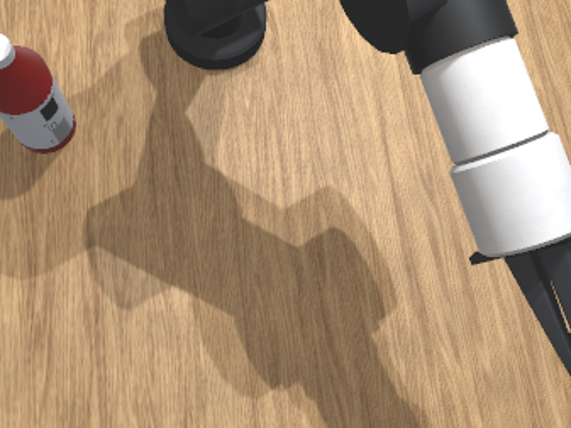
The range from the camera to the bottle located at (24, 95) is 647mm.
From the viewpoint of this photo, the spot at (443, 391) is 739mm away.
The image puts the spot at (153, 97) at a depth of 804mm.
The z-distance from the camera to the spot at (224, 66) is 808mm.
Of the spot at (170, 178) and the spot at (11, 76), the lower depth value goes to the spot at (11, 76).
Between the spot at (502, 58) and the spot at (192, 4), the more distant from the lens is the spot at (192, 4).
